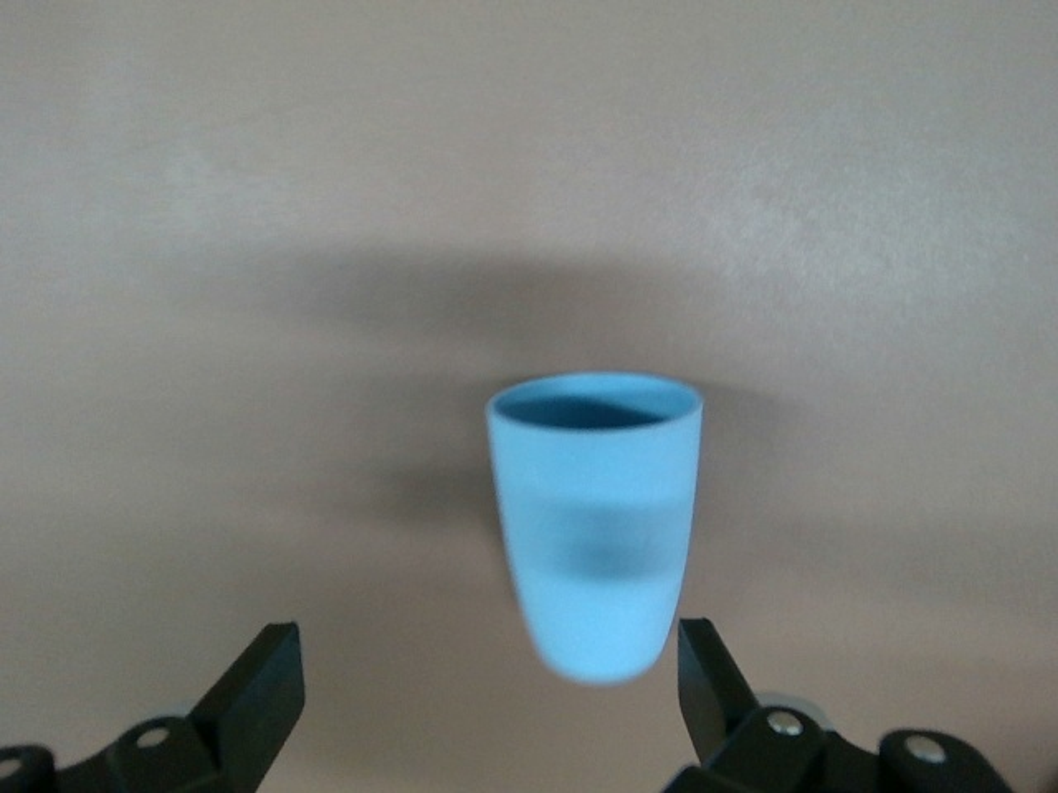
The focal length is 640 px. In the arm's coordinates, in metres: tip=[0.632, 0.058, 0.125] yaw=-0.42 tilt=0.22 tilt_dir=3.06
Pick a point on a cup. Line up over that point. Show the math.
Cup: at (597, 521)
Where the gripper would land: (537, 538)
Gap right in the picture ≈ 0.022 m
Gap up in the picture ≈ 0.010 m
Picture right, in the arm's axes = (cos(yaw), sin(yaw)) = (cos(-0.42), sin(-0.42)) = (0.913, -0.408)
Picture up, in the arm's axes = (-sin(yaw), cos(yaw)) = (0.408, 0.913)
Move = gap right × picture right + gap up × picture up = 0.022 × (0.913, -0.408) + 0.010 × (0.408, 0.913) = (0.024, 0.000) m
Goal = tip + move = (0.632, 0.058) + (0.024, 0.000) = (0.656, 0.058) m
Length of the move = √(0.024² + 0.000²) = 0.024 m
Lined up before the move (within 0.02 m)? 0.024 ≥ 0.02, so no
